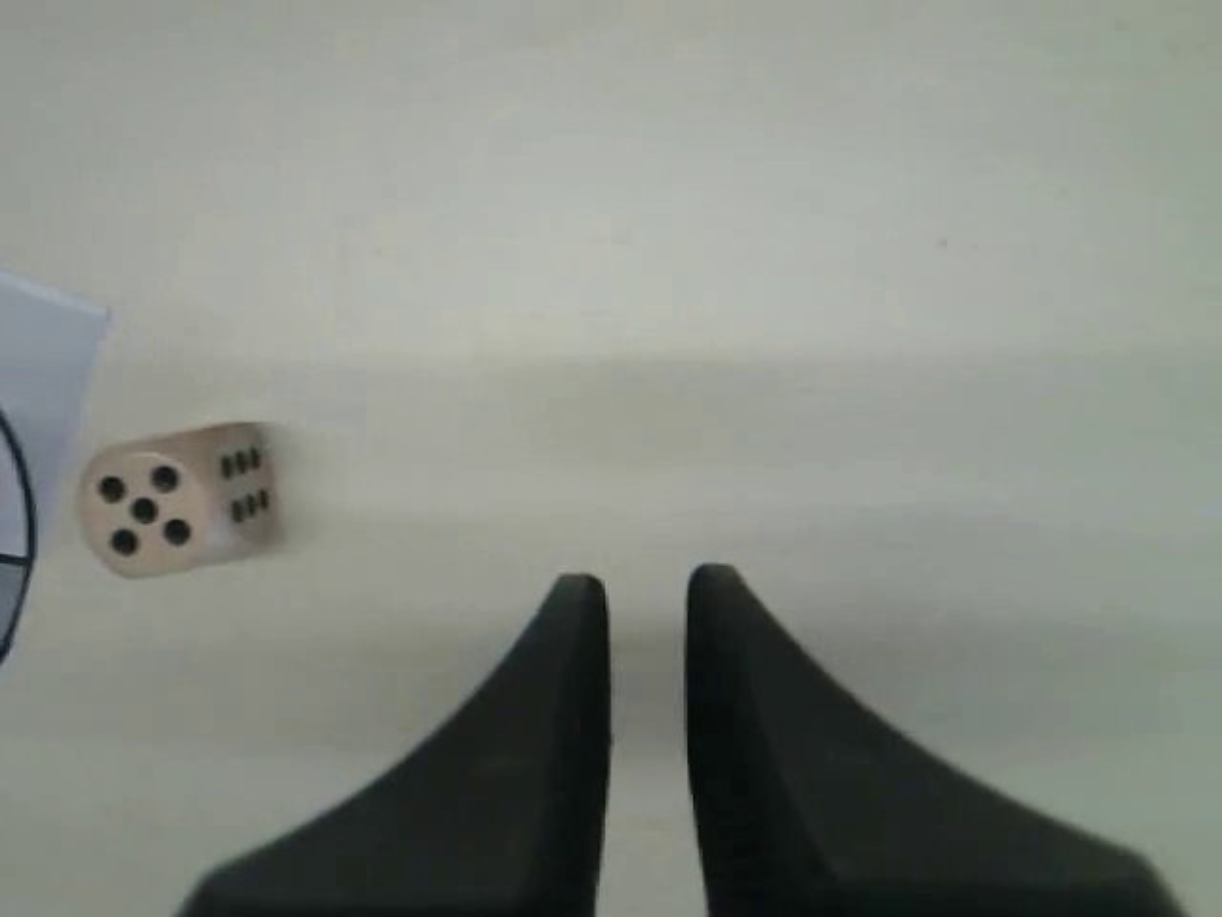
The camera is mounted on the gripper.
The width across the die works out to 2.8 centimetres.
